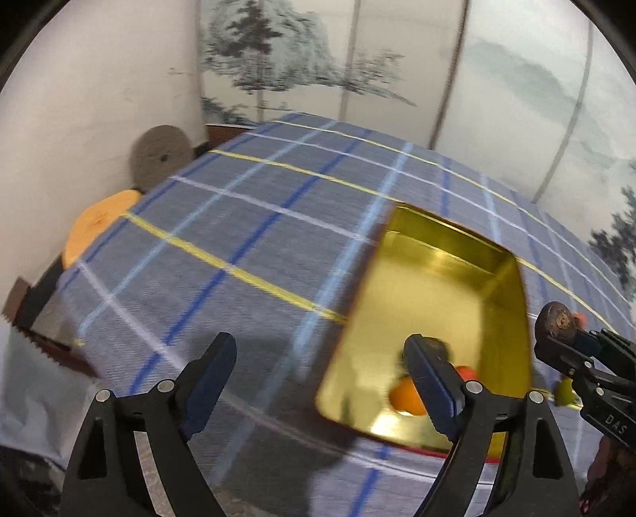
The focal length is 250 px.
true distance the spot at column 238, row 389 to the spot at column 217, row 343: 9.9 centimetres.
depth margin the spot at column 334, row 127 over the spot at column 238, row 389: 37.1 centimetres.
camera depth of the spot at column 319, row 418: 16.1 centimetres.
